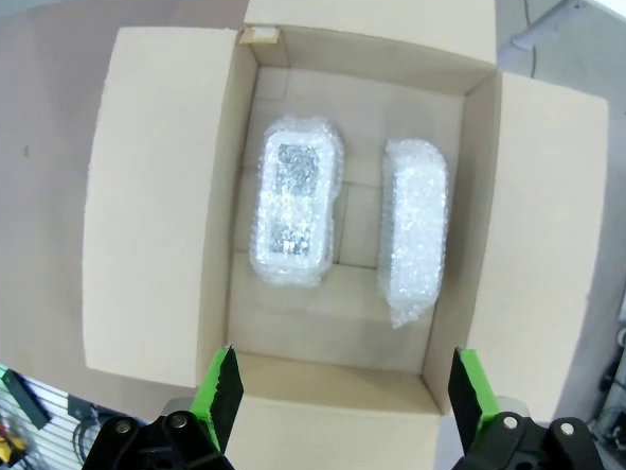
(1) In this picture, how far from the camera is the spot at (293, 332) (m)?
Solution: 0.446
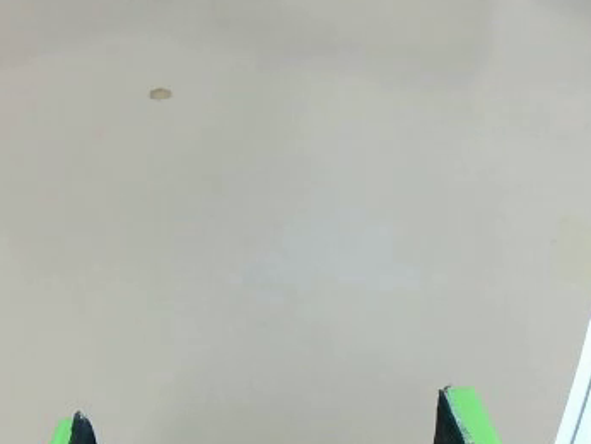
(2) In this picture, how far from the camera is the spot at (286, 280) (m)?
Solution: 0.418
